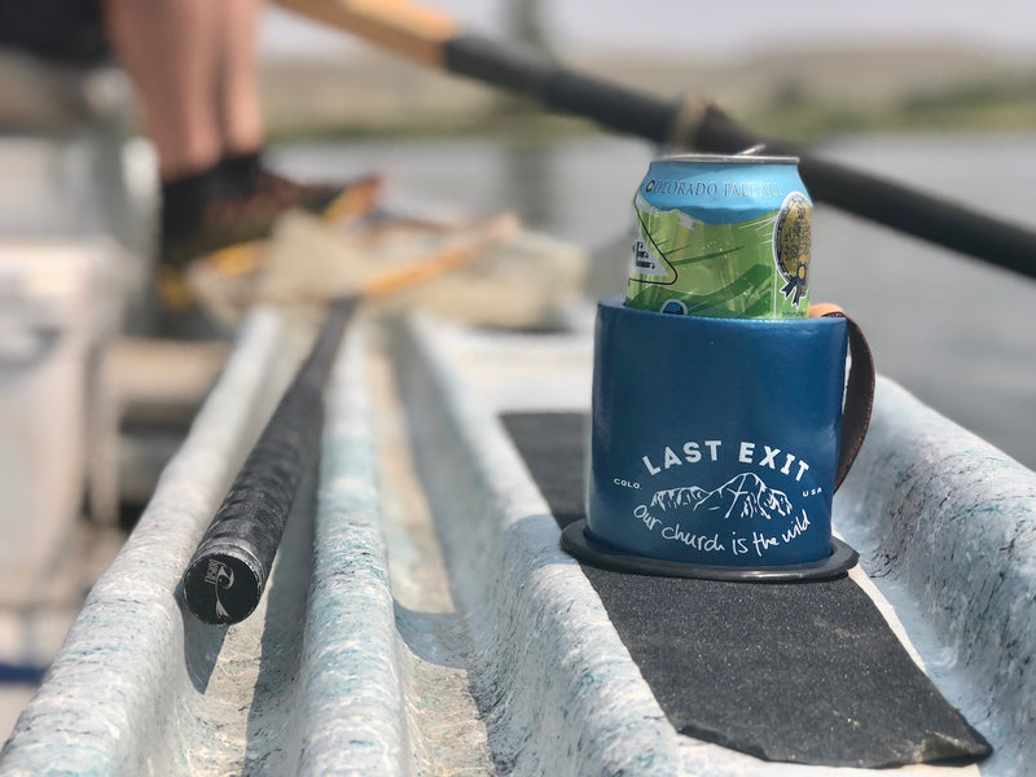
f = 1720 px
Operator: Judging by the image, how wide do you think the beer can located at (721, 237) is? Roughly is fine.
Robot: 6 centimetres
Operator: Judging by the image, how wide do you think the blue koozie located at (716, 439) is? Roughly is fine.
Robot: 10 centimetres
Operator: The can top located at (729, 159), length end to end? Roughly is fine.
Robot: 5 centimetres
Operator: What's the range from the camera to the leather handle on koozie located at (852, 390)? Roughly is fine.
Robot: 68 centimetres
